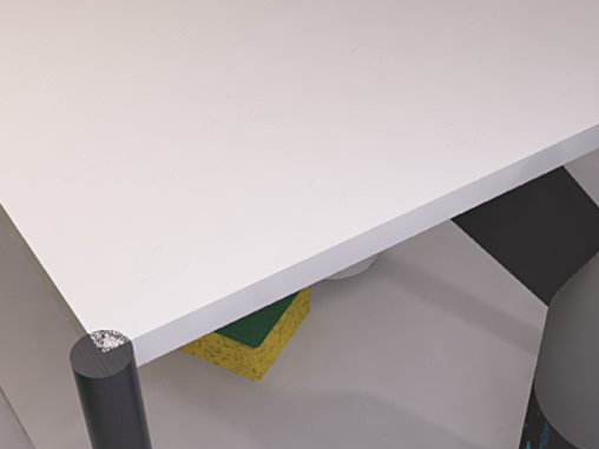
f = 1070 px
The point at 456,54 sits 442 millimeters from the camera.
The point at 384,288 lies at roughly 676 millimeters from the camera.
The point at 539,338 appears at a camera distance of 642 millimeters.
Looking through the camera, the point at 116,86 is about 428 millimeters away.
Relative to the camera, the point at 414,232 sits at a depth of 380 millimeters.
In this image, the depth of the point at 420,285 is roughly 677 millimeters.
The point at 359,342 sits 643 millimeters from the camera.
